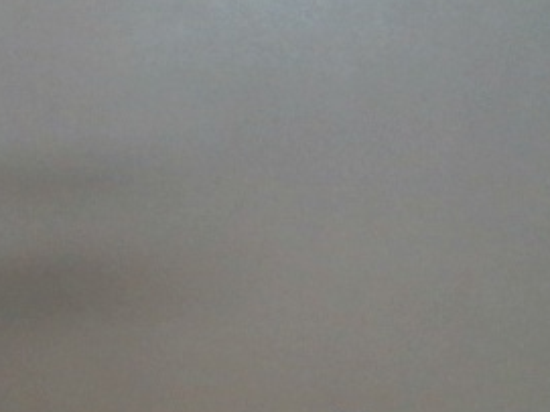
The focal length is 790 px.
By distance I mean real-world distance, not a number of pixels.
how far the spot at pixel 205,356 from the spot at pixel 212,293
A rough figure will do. about 5 cm
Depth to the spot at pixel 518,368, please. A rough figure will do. about 70 cm
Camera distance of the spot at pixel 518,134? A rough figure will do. about 67 cm
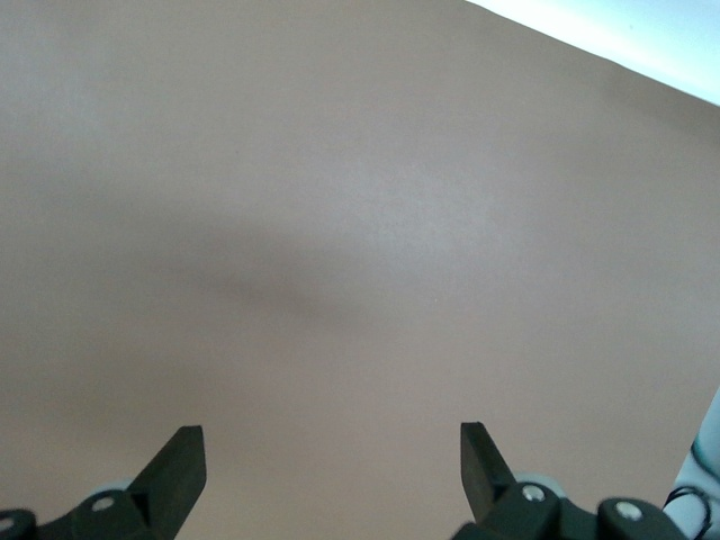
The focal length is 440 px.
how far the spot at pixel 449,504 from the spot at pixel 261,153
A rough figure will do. about 57 cm
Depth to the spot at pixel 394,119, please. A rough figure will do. about 58 cm
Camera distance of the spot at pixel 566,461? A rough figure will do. about 64 cm
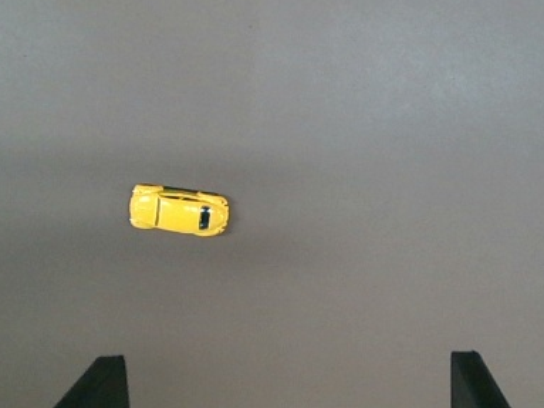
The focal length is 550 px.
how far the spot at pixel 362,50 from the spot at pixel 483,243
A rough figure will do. about 25 cm
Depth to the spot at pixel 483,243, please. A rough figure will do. about 59 cm
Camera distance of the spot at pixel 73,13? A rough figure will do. about 60 cm
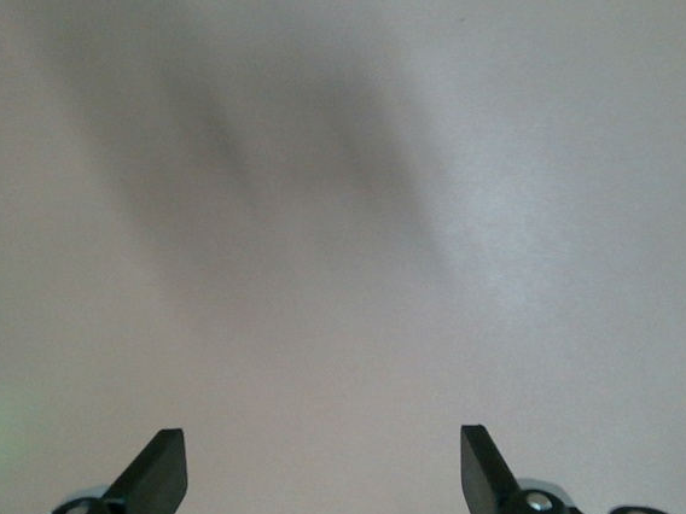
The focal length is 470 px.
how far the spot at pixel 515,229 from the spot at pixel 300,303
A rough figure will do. about 20 cm
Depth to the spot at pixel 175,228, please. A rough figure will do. about 43 cm
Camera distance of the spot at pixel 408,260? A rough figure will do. about 40 cm
